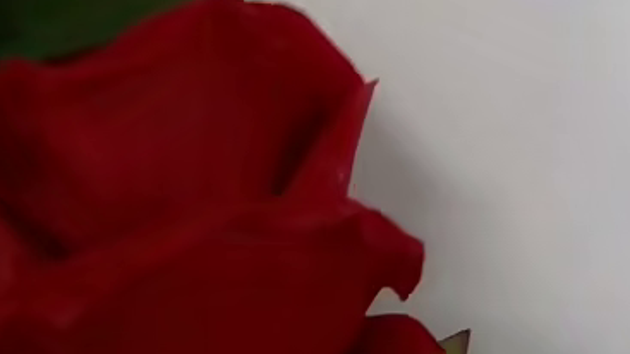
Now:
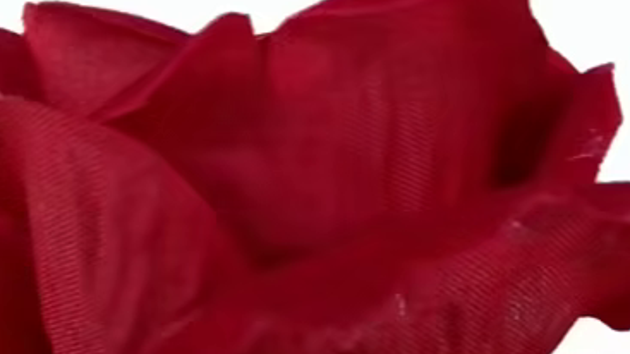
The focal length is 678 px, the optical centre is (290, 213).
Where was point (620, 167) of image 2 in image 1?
out of view
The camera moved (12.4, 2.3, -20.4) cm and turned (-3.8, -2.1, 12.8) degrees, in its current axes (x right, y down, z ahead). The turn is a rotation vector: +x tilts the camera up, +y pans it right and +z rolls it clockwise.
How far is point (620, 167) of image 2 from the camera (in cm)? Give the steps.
Same point in image 1: out of view, so can't triangulate
Depth ≈ 28.3 cm
